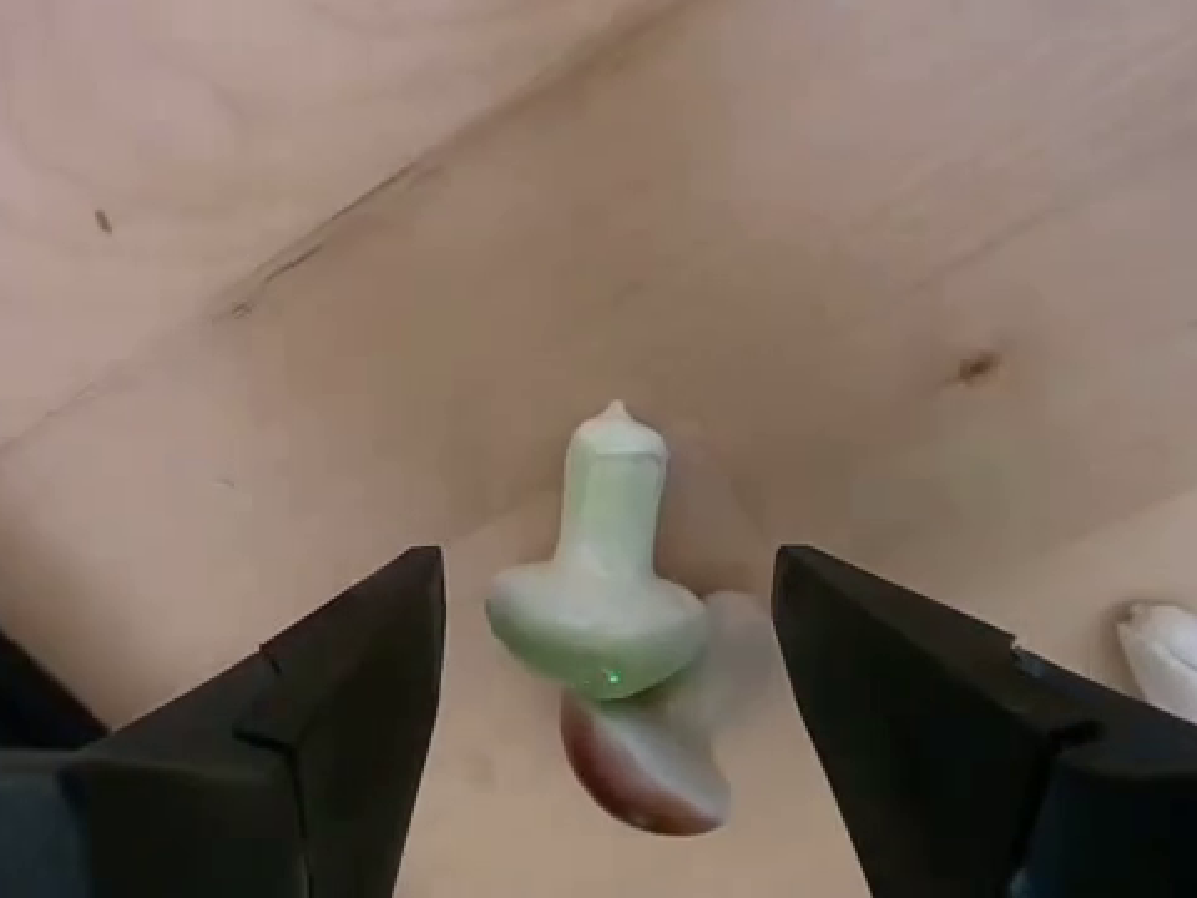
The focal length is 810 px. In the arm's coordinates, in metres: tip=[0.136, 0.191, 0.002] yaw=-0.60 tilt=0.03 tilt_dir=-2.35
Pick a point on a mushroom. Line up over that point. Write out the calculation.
Mushroom: pixel (602, 574)
Going straight down, the gripper lands at: (612, 597)
Error right in the picture ≈ -0.001 m
Error up in the picture ≈ 0.005 m
Picture right, in the arm's axes = (cos(yaw), sin(yaw)) = (cos(-0.60), sin(-0.60)) = (0.825, -0.565)
Picture up, in the arm's axes = (-sin(yaw), cos(yaw)) = (0.565, 0.825)
Move = error right × picture right + error up × picture up = -0.001 × (0.825, -0.565) + 0.005 × (0.565, 0.825) = (0.002, 0.005) m
New position = tip + move = (0.136, 0.191) + (0.002, 0.005) = (0.138, 0.196) m
Length of the move = √(0.002² + 0.005²) = 0.005 m
Lined up to begin with (within 0.02 m)? 0.005 < 0.02, so yes
